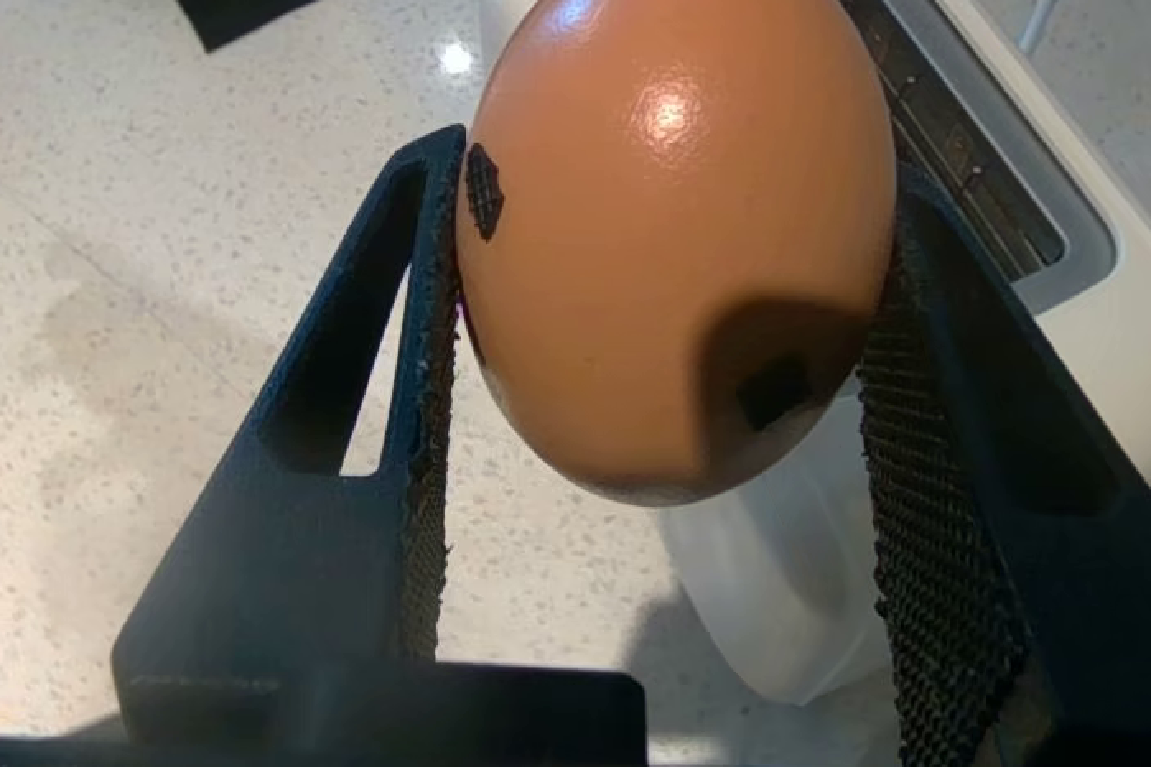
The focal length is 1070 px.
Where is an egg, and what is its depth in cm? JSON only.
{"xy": [679, 152], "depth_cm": 7.9}
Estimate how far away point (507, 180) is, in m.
0.088
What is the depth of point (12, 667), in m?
0.359
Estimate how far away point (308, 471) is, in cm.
7.7
